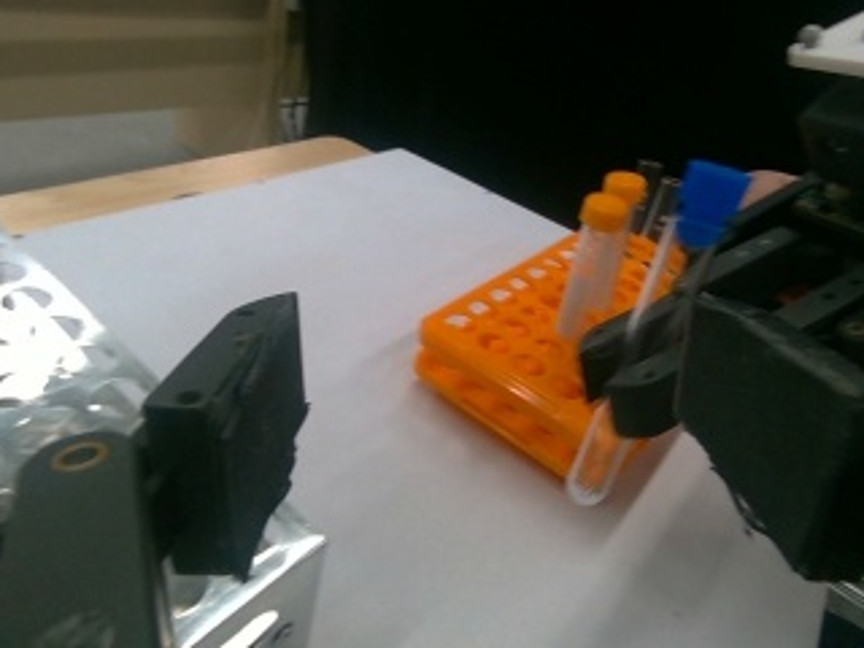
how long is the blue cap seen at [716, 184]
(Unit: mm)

It comes to about 22mm.

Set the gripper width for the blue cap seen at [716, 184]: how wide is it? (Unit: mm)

I'd say 13mm.

